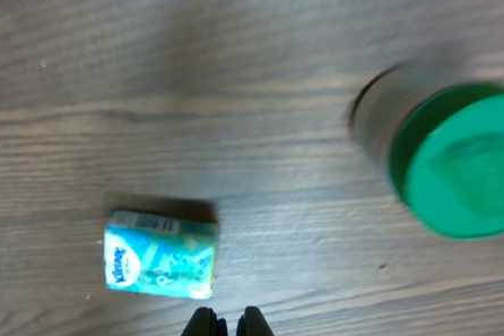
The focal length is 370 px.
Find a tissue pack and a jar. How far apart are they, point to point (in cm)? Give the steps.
Tissue pack: at (163, 253), depth ≈ 24.4 cm
Jar: at (472, 157), depth ≈ 14.9 cm
Offset in the image plane ≈ 15.1 cm
Depth offset = 24.4 - 14.9 = 9.5 cm
Distance = sqrt(offset in the image plane^2 + depth offset^2) = sqrt(15.1^2 + 9.5^2) = 17.8 cm
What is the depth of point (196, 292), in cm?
25.6
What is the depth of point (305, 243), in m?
0.270
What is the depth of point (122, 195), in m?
0.256
